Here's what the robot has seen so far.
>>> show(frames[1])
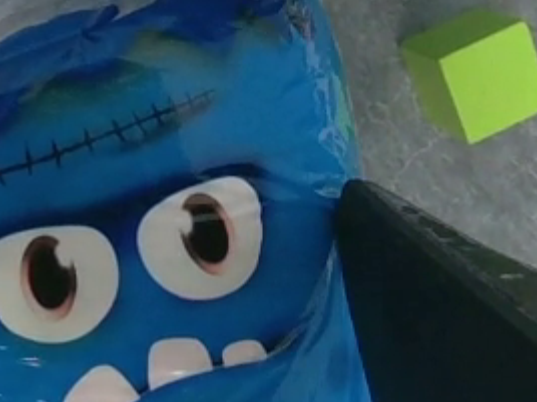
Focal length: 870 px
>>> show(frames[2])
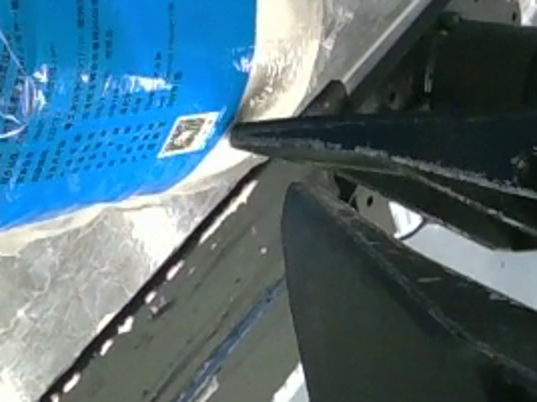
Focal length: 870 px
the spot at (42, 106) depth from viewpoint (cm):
17.4
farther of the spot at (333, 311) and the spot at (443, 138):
spot at (443, 138)
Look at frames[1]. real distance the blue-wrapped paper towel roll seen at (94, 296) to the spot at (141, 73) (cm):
3.5
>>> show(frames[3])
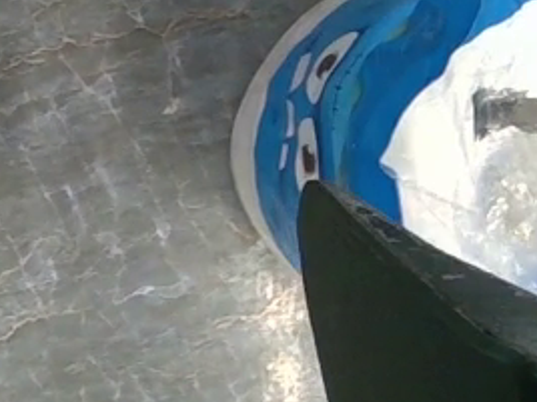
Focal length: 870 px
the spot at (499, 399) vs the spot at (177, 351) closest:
spot at (499, 399)
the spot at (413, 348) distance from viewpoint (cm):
10.5
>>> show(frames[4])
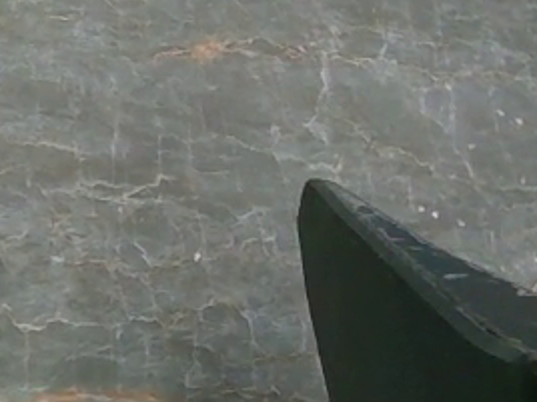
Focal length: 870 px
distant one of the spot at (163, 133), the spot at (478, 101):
spot at (478, 101)
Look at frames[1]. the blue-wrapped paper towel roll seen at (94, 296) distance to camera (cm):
13.3
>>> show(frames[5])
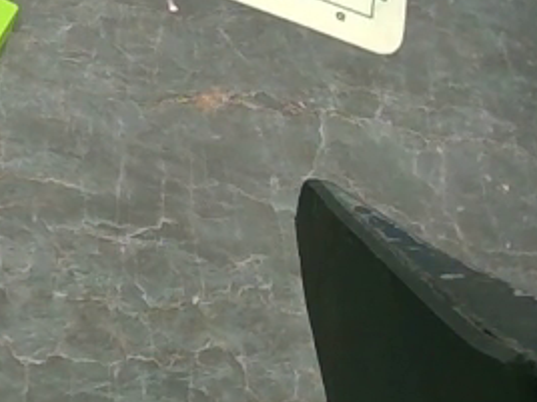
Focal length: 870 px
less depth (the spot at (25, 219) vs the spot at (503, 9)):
spot at (25, 219)
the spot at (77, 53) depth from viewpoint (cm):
42.0
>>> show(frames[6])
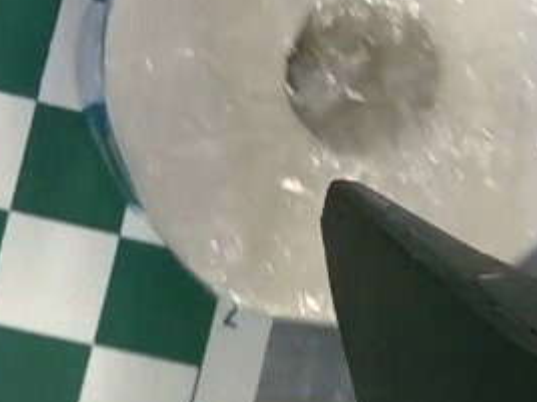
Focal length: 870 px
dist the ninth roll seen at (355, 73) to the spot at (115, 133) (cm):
5.3
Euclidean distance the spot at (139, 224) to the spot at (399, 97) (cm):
11.9
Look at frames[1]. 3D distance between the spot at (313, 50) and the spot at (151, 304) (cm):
4.8
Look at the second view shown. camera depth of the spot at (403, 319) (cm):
9.9
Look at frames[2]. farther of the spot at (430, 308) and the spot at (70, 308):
spot at (70, 308)
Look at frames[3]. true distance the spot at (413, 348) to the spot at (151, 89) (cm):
20.6
